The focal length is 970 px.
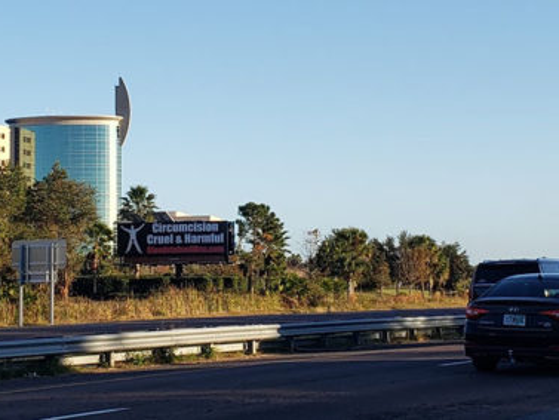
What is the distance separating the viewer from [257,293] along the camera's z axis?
5027cm

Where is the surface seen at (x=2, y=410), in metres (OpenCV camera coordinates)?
(-3.18, 2.29, 10.99)

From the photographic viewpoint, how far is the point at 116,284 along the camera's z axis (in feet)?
228

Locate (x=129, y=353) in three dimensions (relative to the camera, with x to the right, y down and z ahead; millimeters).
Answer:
(-2789, 2678, 17927)

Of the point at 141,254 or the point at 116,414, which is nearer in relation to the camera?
the point at 116,414

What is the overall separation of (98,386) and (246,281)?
53.5m

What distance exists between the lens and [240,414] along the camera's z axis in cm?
1032

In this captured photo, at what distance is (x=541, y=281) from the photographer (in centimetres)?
1421

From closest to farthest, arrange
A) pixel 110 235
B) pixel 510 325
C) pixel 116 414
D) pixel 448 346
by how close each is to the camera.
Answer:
1. pixel 116 414
2. pixel 510 325
3. pixel 448 346
4. pixel 110 235

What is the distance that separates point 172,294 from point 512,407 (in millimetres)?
31326

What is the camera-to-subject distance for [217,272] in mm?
72601

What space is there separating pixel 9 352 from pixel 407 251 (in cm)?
6548

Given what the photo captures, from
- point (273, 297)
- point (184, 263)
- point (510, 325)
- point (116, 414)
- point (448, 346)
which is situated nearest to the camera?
point (116, 414)

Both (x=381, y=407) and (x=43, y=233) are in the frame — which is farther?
(x=43, y=233)

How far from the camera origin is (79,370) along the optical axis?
1674 cm

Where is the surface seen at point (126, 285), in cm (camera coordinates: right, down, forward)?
(-1074, 532, 6771)

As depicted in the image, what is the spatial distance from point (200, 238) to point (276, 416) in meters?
52.1

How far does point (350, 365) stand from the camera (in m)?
16.3

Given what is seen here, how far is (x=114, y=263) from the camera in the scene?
2918 inches

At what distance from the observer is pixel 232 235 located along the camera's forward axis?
62.6 m

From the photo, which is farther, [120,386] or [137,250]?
[137,250]

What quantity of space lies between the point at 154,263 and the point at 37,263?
2891cm

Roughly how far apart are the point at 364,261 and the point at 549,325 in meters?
64.2
